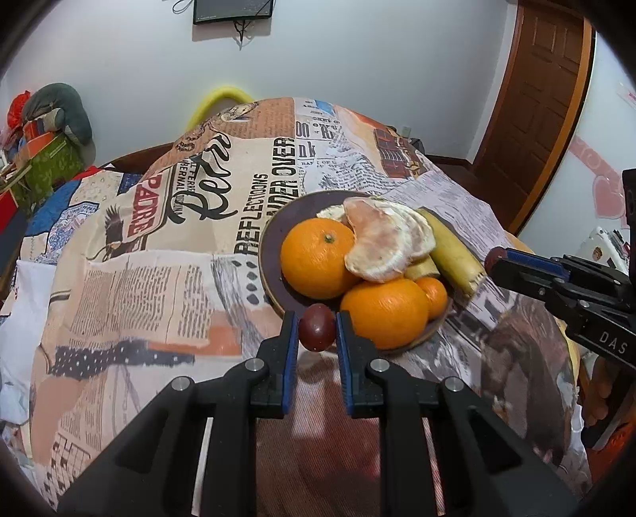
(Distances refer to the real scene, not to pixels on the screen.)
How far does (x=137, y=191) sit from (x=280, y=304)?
0.273m

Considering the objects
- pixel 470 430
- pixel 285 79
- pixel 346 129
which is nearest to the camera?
pixel 470 430

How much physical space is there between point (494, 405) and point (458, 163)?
7.955ft

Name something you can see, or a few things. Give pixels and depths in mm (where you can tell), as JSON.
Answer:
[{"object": "dark red jujube", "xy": [317, 326], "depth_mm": 117}, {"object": "wooden door", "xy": [533, 99]}, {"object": "cloth", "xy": [158, 278], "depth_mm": 185}, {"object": "dark plate", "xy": [274, 238], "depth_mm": 227}]

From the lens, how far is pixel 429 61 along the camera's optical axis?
45.43 inches

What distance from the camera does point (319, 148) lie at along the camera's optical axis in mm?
453

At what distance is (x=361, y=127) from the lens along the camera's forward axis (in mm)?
534

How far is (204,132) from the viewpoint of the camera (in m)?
0.476

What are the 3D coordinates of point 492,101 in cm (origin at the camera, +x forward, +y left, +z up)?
(140.9, -153.7, 137.3)

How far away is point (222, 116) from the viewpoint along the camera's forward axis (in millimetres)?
489

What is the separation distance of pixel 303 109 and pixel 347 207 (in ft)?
1.455

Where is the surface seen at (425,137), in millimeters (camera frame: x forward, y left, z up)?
(1685, -871, 975)

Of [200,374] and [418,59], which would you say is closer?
[200,374]

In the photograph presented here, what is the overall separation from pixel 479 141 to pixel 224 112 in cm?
225.2

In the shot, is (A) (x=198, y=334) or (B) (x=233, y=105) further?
(B) (x=233, y=105)

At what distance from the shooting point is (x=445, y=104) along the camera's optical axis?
1466 millimetres

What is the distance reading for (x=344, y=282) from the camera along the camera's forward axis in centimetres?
17.3

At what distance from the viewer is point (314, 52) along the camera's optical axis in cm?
101.3
